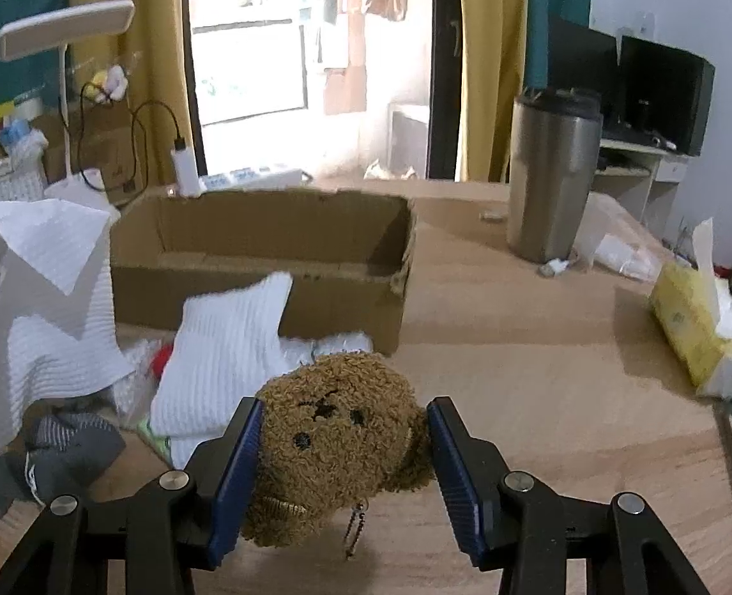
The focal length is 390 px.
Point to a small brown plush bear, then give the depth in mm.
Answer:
(338, 427), 109 mm

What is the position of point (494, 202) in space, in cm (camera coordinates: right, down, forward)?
(17.1, -12.6, 49.2)

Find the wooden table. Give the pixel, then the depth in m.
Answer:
[543, 395], 0.236 m

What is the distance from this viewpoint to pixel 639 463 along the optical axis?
0.184 m

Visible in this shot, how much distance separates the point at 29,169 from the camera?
37.0 cm

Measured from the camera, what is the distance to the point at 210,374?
173 mm

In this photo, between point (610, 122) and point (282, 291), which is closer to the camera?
point (282, 291)

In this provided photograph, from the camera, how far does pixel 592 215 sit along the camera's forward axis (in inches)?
12.96

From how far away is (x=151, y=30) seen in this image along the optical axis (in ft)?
1.553

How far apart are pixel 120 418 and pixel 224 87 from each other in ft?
7.750

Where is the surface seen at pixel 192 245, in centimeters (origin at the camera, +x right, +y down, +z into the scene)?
(-17.6, -5.4, 37.1)

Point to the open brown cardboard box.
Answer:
[335,308]

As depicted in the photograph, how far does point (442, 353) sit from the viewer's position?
0.891ft

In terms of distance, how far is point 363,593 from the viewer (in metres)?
0.143

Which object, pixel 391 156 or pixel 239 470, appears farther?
pixel 391 156

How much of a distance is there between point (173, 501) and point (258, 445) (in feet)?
0.127

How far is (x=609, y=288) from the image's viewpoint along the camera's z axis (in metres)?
0.333

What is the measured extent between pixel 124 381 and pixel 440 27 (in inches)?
49.75

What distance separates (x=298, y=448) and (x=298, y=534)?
0.028 m

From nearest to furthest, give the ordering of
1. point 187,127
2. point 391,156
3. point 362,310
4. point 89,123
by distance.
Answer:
point 362,310, point 89,123, point 187,127, point 391,156
